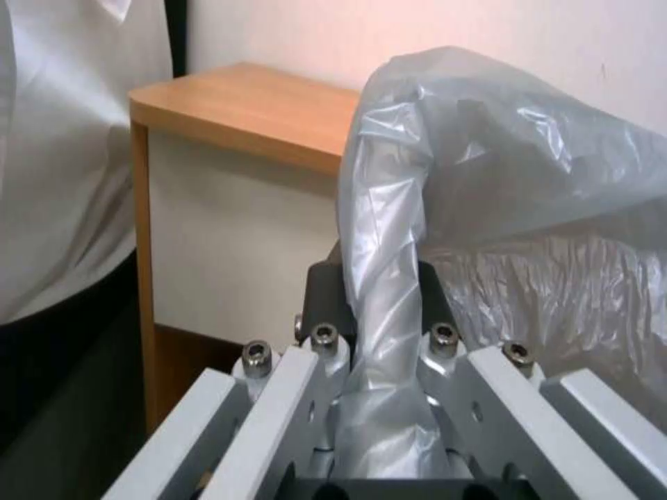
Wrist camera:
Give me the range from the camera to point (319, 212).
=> Roughly 284 millimeters.
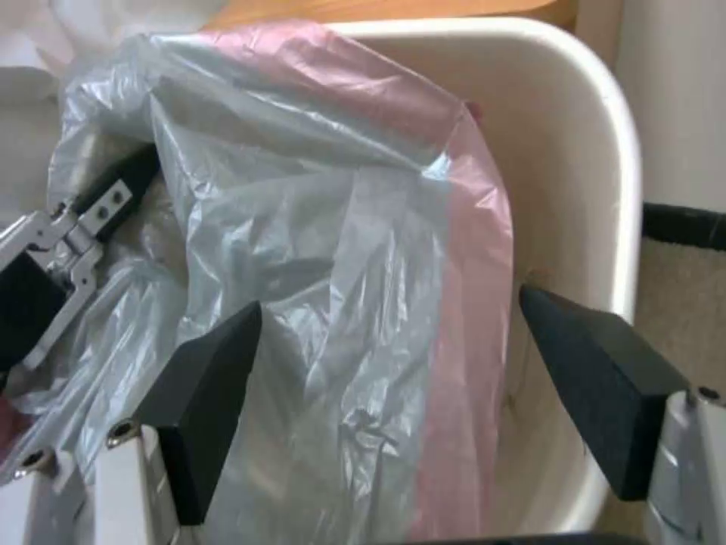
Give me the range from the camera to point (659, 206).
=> Roughly 583 millimeters.
